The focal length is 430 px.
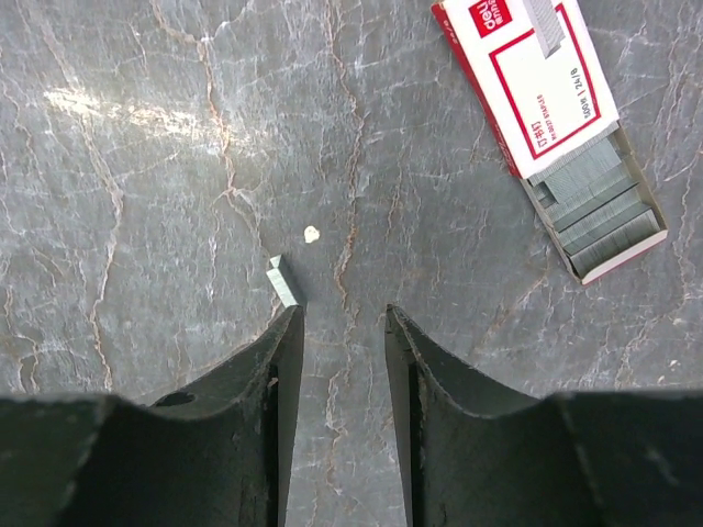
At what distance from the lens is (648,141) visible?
0.547 ft

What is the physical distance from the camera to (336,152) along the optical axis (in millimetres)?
163

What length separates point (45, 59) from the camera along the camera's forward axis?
0.476 feet

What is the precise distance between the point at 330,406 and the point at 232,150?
132mm

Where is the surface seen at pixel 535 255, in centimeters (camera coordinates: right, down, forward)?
(8.1, -0.4, 18.6)

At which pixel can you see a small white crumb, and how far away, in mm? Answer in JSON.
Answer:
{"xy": [312, 233], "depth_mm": 176}

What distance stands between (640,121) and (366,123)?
0.347 feet

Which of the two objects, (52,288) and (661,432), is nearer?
(661,432)

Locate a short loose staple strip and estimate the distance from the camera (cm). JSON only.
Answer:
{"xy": [285, 283], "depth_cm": 17.3}

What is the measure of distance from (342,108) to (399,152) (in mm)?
27

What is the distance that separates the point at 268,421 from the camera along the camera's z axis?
3.37 inches

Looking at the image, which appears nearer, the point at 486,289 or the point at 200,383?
the point at 200,383

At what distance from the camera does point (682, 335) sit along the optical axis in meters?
0.208

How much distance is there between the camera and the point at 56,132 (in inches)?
6.11

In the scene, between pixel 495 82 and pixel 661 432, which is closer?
pixel 661 432

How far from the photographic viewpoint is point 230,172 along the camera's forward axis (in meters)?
0.165

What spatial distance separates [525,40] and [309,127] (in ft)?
0.252

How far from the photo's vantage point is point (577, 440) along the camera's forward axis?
3.5 centimetres

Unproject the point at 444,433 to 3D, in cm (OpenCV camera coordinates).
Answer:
(1.5, 2.6, 6.6)
